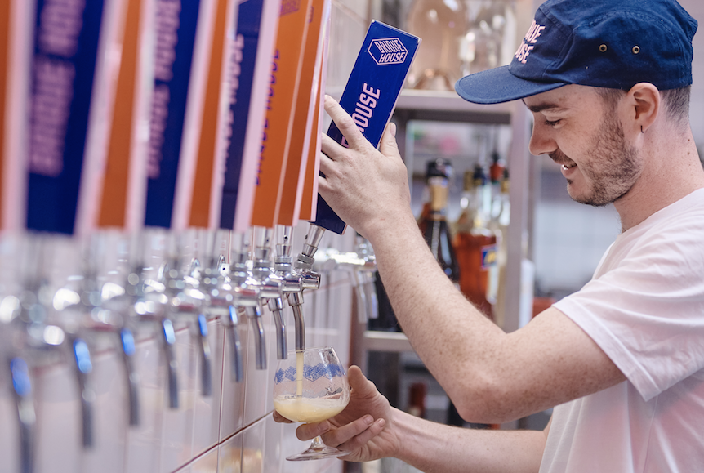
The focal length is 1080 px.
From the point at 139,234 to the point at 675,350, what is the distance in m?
0.73

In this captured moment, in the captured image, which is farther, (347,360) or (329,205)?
(347,360)

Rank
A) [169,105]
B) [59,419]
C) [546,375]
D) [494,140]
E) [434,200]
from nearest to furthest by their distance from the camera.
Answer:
1. [169,105]
2. [59,419]
3. [546,375]
4. [434,200]
5. [494,140]

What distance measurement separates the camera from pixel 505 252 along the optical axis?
2395mm

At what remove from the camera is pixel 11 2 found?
67 centimetres

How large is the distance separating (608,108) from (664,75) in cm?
9

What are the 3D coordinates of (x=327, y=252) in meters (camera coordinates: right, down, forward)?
(-0.04, 0.02, 1.61)

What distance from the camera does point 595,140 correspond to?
56.4 inches

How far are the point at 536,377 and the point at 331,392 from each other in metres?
0.29

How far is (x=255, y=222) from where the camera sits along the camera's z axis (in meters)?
1.15

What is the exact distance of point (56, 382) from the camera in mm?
1073

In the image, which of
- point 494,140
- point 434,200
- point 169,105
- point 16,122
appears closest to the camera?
point 16,122

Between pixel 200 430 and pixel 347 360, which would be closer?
pixel 200 430

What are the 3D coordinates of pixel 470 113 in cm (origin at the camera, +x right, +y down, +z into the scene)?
(27, -28, 248)

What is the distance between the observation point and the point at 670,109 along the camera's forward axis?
1453 millimetres

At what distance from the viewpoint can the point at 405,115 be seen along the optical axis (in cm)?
254

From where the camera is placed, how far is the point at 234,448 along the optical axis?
169 centimetres

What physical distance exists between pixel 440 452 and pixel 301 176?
2.16 feet

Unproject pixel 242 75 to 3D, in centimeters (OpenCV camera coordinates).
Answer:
(-11, -16, 106)

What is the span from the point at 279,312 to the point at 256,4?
0.36 metres

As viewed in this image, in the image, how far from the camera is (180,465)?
144 cm

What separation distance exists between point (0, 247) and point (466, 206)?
5.74 ft

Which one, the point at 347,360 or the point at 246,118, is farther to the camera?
the point at 347,360
